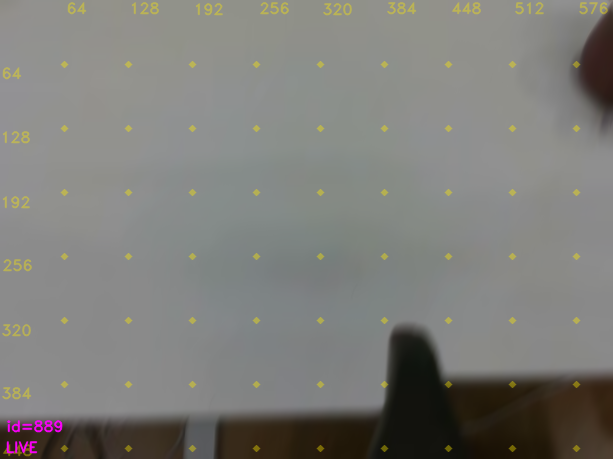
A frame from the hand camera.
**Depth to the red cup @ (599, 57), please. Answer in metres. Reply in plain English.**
From the lens, the red cup @ (599, 57) is about 0.537m away.

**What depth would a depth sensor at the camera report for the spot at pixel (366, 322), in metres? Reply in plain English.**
From the look of it, the spot at pixel (366, 322) is 0.481m from the camera.

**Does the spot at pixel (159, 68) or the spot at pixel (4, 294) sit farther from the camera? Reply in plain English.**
For the spot at pixel (159, 68) versus the spot at pixel (4, 294), the deeper object is the spot at pixel (159, 68).

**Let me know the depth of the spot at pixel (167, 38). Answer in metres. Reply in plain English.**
The estimated depth of the spot at pixel (167, 38) from the camera is 0.599m.

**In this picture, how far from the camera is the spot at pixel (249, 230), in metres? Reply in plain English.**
The spot at pixel (249, 230) lies at roughly 0.514m from the camera.

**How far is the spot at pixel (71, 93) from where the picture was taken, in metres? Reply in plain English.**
From the viewpoint of this photo, the spot at pixel (71, 93) is 0.573m away.

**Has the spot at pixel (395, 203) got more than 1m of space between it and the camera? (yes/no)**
no

